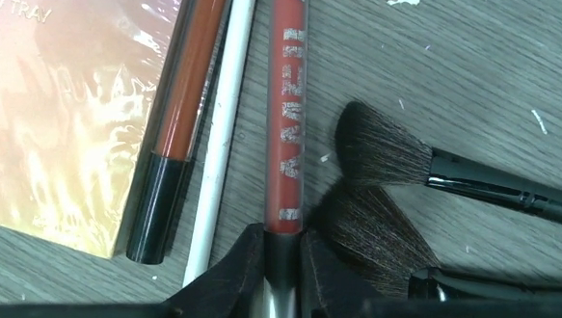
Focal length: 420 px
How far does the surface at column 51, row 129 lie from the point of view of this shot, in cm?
14.7 centimeters
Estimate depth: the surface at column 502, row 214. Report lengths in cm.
14.6 centimeters
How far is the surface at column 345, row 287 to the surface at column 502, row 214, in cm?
8.9 centimeters
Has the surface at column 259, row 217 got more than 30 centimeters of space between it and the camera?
No
